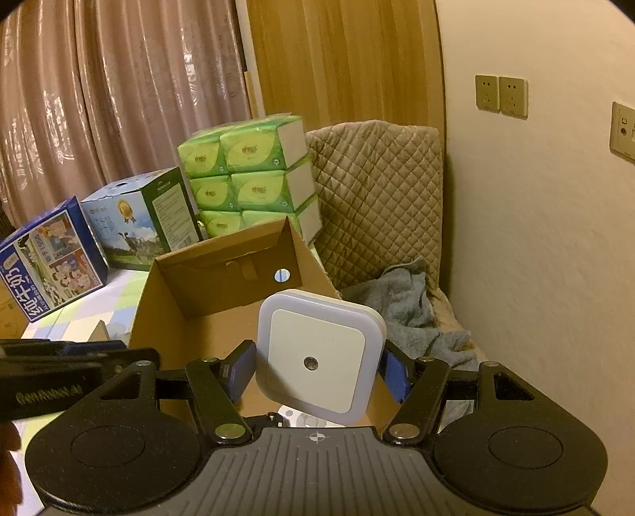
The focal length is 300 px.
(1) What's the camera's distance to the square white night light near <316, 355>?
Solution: 12.3 cm
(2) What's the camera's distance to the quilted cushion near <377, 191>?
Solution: 72.3 cm
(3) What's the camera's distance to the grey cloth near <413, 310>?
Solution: 73.9 cm
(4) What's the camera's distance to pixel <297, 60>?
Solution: 56.0 cm
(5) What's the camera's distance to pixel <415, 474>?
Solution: 4.3 cm
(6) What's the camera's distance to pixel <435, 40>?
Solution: 56.8 cm
